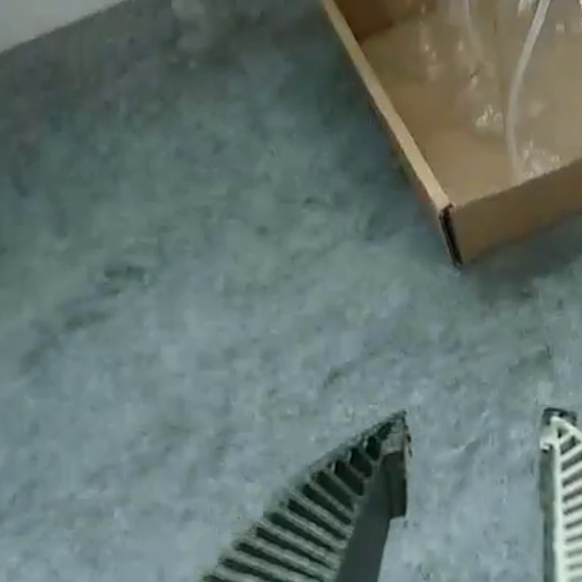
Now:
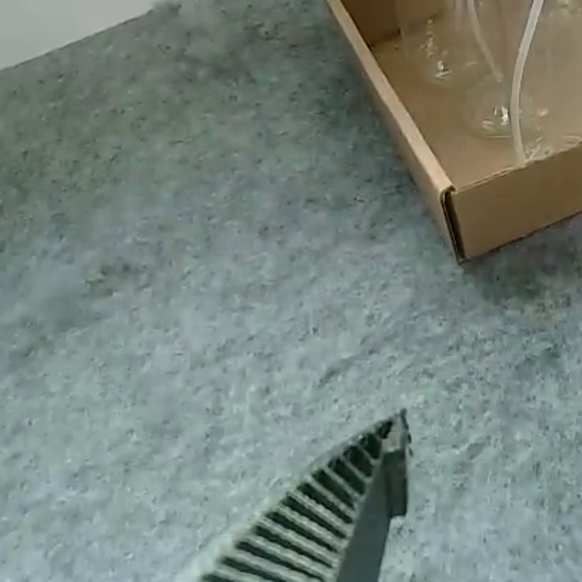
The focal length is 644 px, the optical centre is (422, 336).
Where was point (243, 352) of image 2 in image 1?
[249, 354]
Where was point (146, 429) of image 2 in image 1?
[159, 430]
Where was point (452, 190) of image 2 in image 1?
[450, 207]
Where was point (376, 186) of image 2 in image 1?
[372, 184]
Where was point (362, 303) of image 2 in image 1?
[362, 305]
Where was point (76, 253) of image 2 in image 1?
[78, 252]
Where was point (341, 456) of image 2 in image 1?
on the gripper
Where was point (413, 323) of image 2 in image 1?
[412, 325]
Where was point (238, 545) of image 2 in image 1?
on the gripper
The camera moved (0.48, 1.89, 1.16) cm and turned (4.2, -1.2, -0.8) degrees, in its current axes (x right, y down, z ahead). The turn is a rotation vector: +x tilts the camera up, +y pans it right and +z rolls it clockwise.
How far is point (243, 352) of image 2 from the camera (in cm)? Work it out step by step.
Same point in image 1: (249, 354)
Lens distortion: small
Corrected for the turn = (249, 354) rotated by (-4.2, 1.2, 0.8) degrees = (262, 399)
Parallax in y = 399 - 352 = 47 px
Pixels from centre = 399 - 336 = 63 px
Depth = (focal length * move down - pixels from centre * move ahead) / parallax = (644 * 1.89 - 63 * 1.16) / 47 = (1217.16 - 73.08) / 47 = 1144.08 / 47 = 24.3 cm
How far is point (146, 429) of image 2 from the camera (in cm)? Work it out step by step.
Same point in image 1: (159, 430)
Lens distortion: small
Corrected for the turn = (159, 430) rotated by (-4.2, 1.2, 0.8) degrees = (170, 474)
Parallax in y = 474 - 429 = 45 px
Pixels from centre = 474 - 336 = 138 px
Depth = (focal length * move down - pixels from centre * move ahead) / parallax = (644 * 1.89 - 138 * 1.16) / 45 = (1217.16 - 160.08) / 45 = 1057.08 / 45 = 23.5 cm
